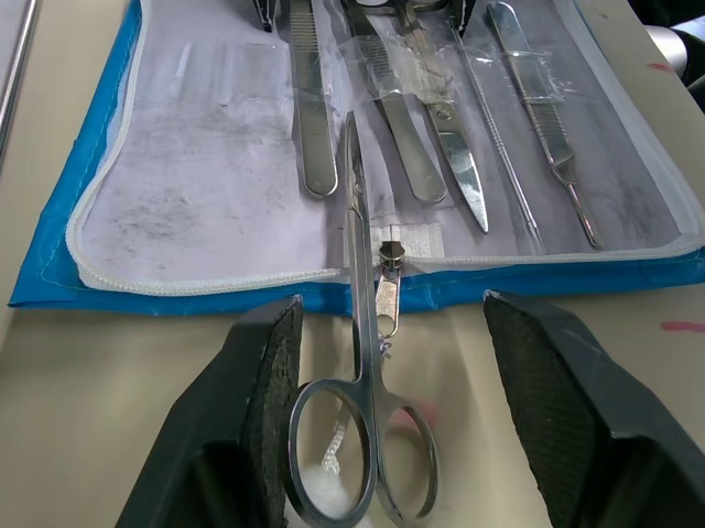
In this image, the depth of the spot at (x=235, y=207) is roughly 5.0 in.
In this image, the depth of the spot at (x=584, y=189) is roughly 5.5 in.
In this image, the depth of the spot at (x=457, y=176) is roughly 5.3 in.
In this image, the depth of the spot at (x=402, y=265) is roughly 4.5 in.
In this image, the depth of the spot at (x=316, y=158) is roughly 5.2 in.
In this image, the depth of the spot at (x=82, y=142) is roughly 4.9 in.
